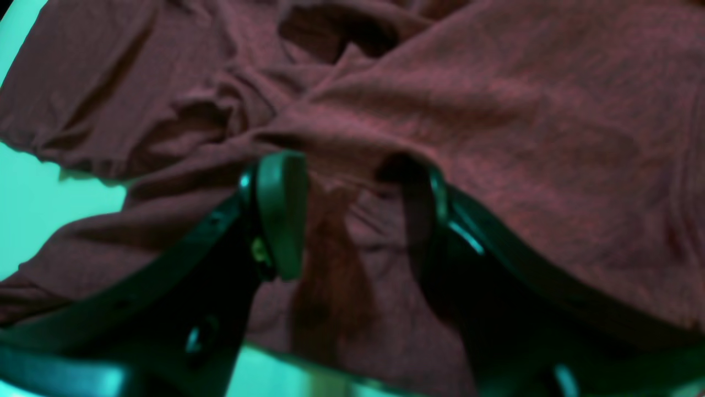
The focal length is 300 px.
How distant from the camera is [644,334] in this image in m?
0.045

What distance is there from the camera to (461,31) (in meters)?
0.111

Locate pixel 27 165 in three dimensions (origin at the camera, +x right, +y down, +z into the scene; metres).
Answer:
(-0.230, -0.024, 0.209)

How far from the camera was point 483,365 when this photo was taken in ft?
0.247

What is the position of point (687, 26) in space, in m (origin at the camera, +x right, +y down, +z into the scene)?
(0.114, -0.059, 0.100)

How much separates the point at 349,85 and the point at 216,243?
75 mm

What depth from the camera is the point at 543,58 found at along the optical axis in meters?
0.105

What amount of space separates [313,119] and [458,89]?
0.053 m

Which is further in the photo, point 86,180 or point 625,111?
point 86,180

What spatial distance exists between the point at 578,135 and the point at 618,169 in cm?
1.7

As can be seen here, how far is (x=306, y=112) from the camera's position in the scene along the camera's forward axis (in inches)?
4.54

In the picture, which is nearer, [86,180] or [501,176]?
[501,176]

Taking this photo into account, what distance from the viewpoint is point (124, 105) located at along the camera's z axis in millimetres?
169

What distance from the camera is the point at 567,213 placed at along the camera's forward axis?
0.095 m

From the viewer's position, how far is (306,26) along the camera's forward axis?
135 millimetres

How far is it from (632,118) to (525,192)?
0.153ft

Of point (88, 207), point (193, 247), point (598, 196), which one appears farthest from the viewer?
point (88, 207)

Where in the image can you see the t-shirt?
(523, 111)
